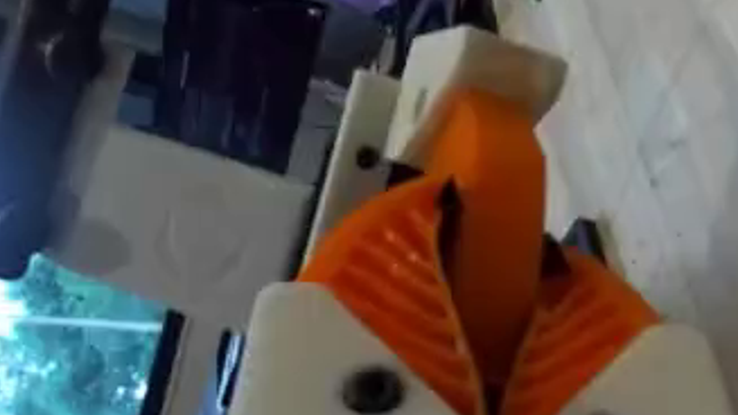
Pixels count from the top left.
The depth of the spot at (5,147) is 30 cm.
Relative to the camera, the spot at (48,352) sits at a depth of 366 cm.
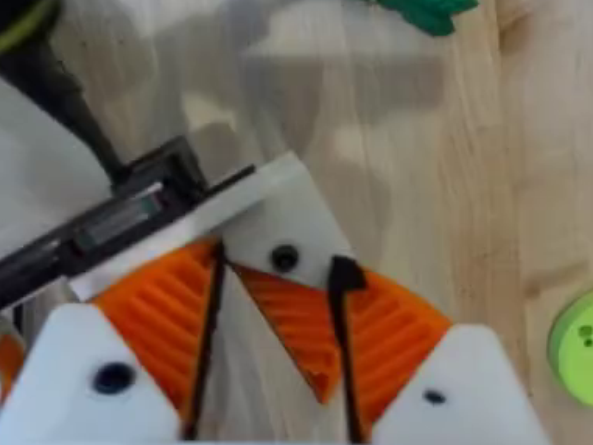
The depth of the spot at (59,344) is 15 cm.
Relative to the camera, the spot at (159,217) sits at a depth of 18 cm.
